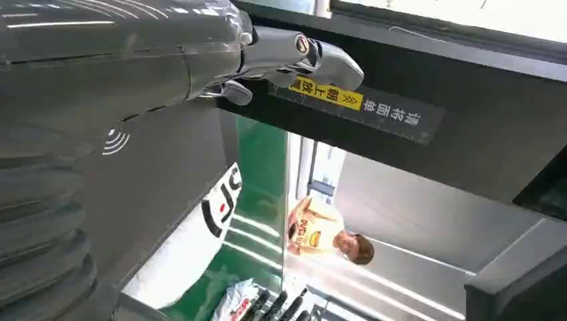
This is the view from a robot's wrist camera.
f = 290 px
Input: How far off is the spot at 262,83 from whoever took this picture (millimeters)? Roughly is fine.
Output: 375 millimetres
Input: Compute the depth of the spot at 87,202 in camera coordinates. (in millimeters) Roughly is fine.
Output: 290 millimetres
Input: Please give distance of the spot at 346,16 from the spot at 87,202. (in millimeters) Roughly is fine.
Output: 3145 millimetres
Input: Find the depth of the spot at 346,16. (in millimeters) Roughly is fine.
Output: 2918 millimetres
